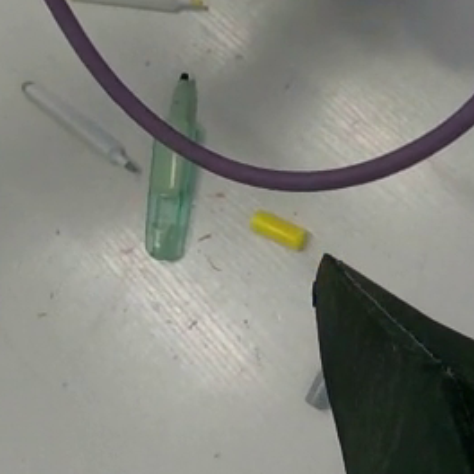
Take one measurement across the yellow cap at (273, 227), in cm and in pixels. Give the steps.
Real size ≈ 3.3 cm
Edge pixels: (252, 218), (306, 242)
Apparent size = √((306 - 252)² + (242 - 218)²) = 59 px
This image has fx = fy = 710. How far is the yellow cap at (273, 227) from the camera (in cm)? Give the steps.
Distance from the camera = focal length × real size / apparent size = 710 × 3.3 / 59 = 39.7 cm
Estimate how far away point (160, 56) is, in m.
0.46
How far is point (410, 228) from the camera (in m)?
0.38
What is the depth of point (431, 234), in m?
0.37
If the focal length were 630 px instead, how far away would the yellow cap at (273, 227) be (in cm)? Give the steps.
Distance from the camera = focal length × real size / apparent size = 630 × 3.3 / 59 = 35.2 cm
